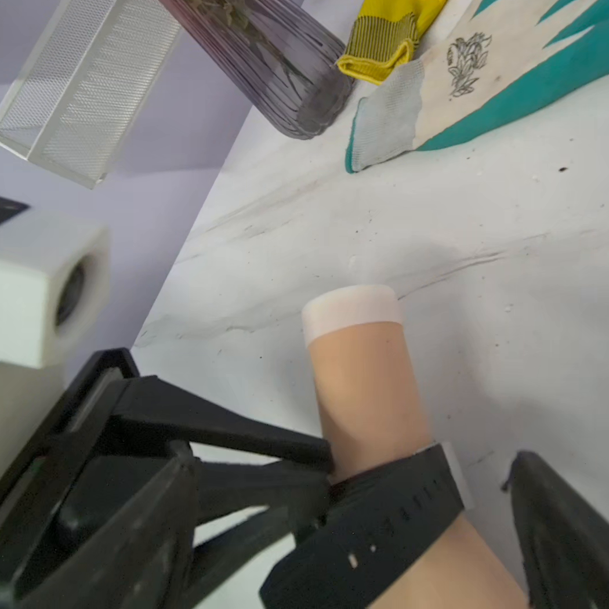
<question>How far is the black rubber-strapped watch @ (397, 506) laterally from where the fingertips are, in inches? Digits only. Positive means right.</question>
<answer>+0.6</answer>
<question>Would the hand remain short of the black rubber-strapped watch @ (397, 506) following a 0.32in forward move along its axis? Return a boolean.</question>
<answer>true</answer>
<question>Q: Based on the wrist camera image, which vertical direction must the end effector shift to point directly at the black rubber-strapped watch @ (397, 506)?</question>
<answer>down</answer>
